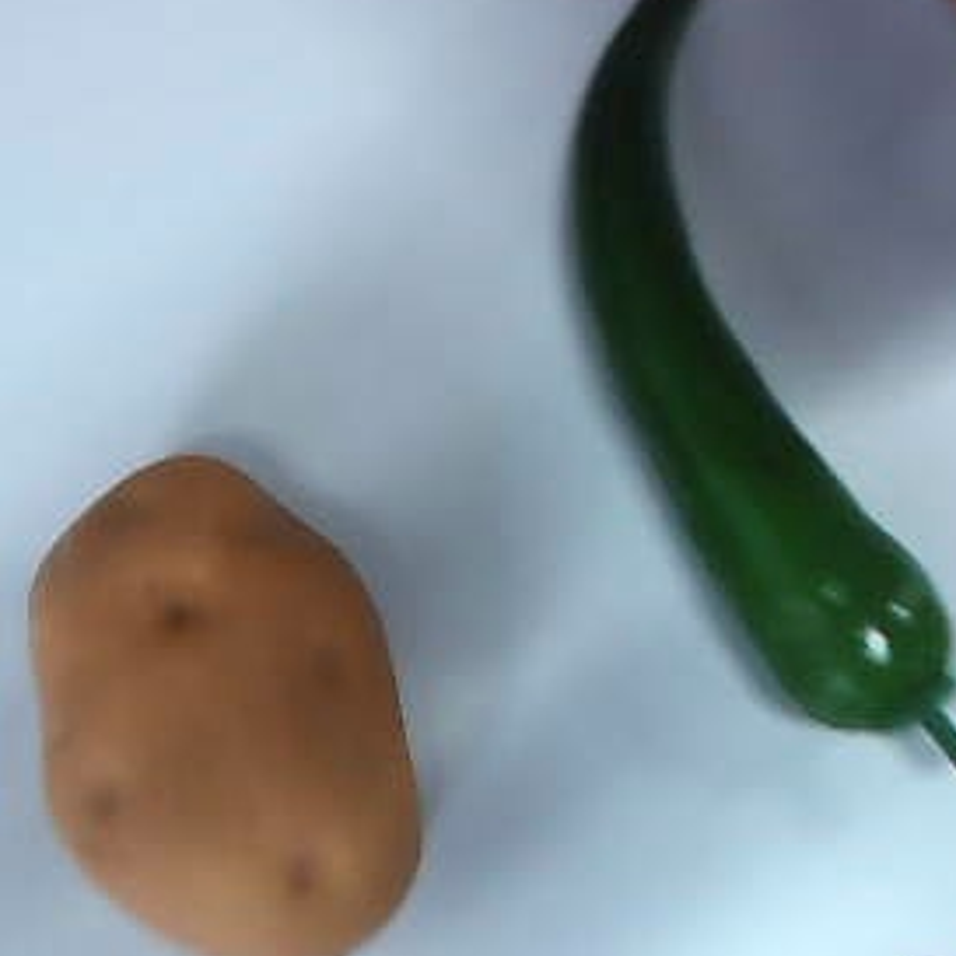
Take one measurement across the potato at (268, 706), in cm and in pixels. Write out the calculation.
Actual size: about 6.0 cm
Edges: (42, 752), (396, 681)
Apparent size = sqrt((396 - 42)^2 + (752 - 681)^2) = 361 px
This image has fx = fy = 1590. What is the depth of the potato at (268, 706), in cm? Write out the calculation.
Distance = focal length * actual size / apparent size = 1590 * 6.0 / 361 = 26.4 cm
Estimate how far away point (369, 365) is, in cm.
31.8
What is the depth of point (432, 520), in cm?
31.4
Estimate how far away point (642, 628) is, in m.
0.309
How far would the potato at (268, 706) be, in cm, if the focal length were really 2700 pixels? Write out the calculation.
Distance = focal length * actual size / apparent size = 2700 * 6.0 / 361 = 44.9 cm
